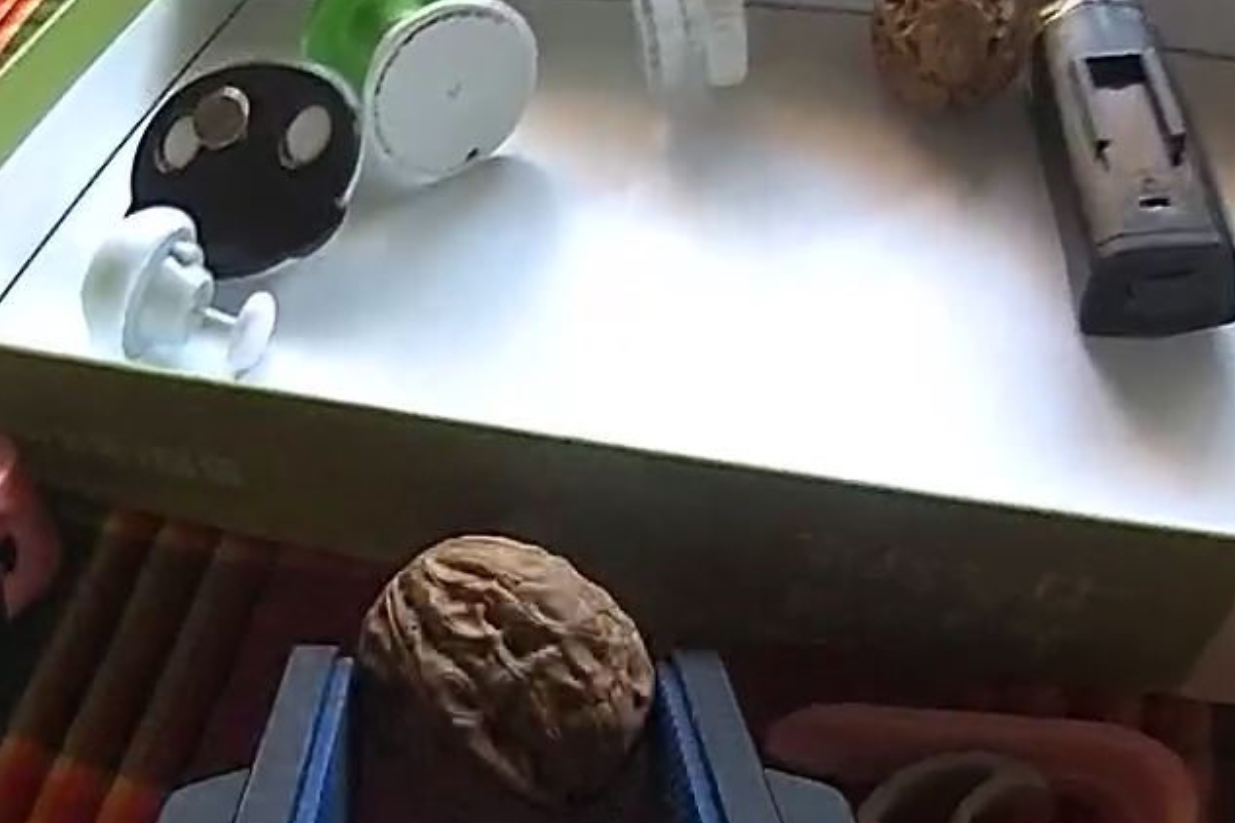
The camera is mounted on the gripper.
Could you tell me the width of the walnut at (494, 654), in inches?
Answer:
It measures about 1.1 inches.
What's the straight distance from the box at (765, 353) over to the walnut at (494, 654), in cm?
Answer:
Around 8.3 centimetres, point to point.
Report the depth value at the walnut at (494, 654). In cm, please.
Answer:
It's about 10.9 centimetres away.
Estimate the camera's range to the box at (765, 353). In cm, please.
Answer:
I'd estimate 17.6 centimetres.
